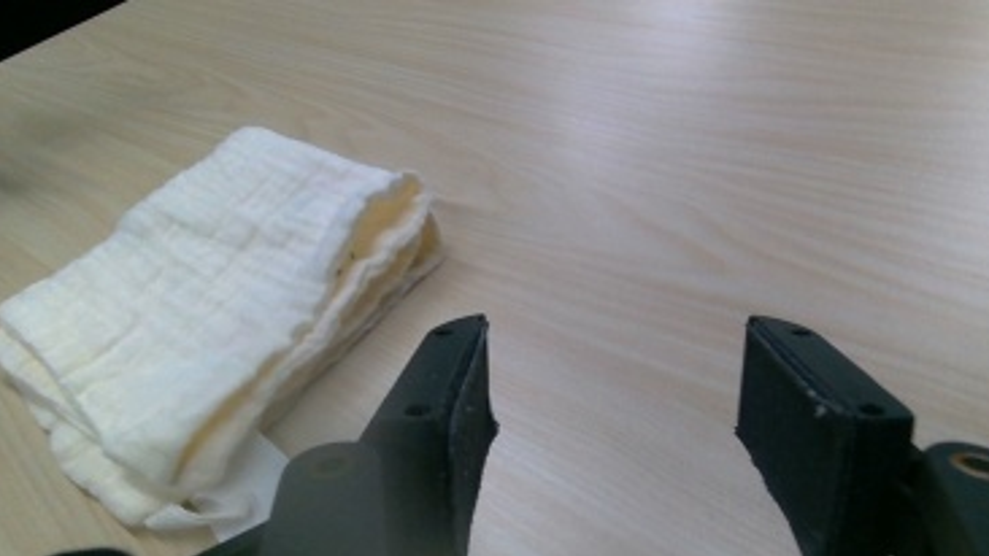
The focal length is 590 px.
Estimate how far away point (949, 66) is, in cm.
27.3
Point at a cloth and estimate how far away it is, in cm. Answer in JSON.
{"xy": [160, 346], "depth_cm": 20.8}
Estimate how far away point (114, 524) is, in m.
0.183
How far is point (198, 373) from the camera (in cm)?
19.5
